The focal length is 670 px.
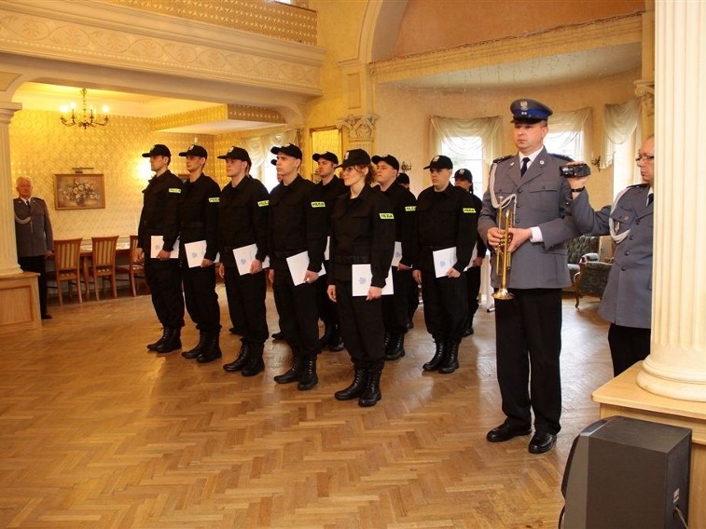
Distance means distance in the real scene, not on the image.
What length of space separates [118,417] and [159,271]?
1.84m

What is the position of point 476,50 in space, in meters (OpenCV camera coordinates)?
(1.67, -2.91, 9.05)

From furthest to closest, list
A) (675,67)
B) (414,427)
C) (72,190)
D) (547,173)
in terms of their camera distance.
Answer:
1. (72,190)
2. (414,427)
3. (547,173)
4. (675,67)

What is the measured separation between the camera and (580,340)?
265 inches

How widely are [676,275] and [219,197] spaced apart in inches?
155

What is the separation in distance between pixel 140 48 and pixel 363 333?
18.6 ft

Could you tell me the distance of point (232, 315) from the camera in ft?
18.4

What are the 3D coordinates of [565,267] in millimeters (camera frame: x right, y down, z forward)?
(1129, 17, 3549)

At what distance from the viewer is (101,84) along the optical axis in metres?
8.31

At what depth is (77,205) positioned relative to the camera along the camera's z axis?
39.2ft

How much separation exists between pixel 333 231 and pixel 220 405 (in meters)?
1.47

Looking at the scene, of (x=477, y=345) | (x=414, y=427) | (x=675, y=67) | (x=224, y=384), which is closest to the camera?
(x=675, y=67)

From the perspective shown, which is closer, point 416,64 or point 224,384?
point 224,384

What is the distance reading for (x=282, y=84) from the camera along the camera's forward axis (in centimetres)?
1011

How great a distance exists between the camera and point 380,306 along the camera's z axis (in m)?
4.60

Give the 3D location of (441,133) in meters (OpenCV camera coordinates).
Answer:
(1.49, -2.21, 11.21)

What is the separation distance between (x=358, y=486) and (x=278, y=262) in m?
2.09

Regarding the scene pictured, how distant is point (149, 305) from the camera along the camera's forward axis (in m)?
9.57

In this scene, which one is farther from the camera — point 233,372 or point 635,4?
point 635,4

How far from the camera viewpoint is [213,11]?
9.16m

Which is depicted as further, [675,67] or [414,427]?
[414,427]

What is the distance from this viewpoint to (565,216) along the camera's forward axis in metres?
3.46

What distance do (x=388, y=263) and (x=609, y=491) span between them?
8.53 feet
